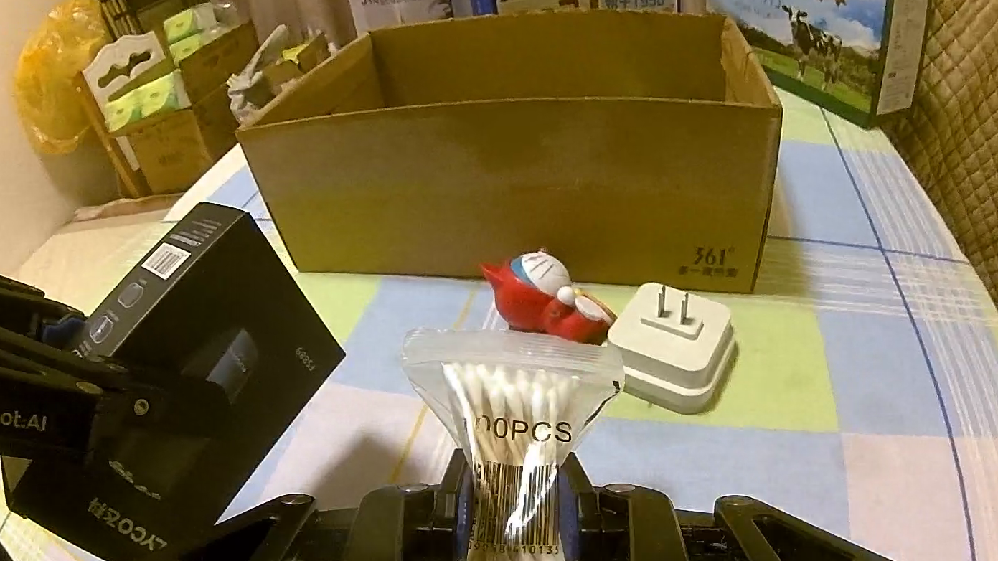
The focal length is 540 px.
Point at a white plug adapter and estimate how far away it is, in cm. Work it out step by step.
Location: (676, 340)
Edge pixels: (613, 325), (726, 368)
Span in pixels = sqrt((726 - 613)^2 + (368 - 325)^2) = 121 px
True span ≈ 6.4 cm
Distance = focal length * true span / span in pixels = 540 * 6.4 / 121 = 28.6 cm
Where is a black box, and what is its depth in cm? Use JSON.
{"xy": [213, 308], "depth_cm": 15.6}
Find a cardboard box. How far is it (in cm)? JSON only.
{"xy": [615, 143], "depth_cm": 26.5}
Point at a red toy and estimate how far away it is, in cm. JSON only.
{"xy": [536, 298], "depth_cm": 28.8}
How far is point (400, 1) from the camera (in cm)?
51.4
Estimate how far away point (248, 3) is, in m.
1.496
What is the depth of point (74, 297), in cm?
95.9
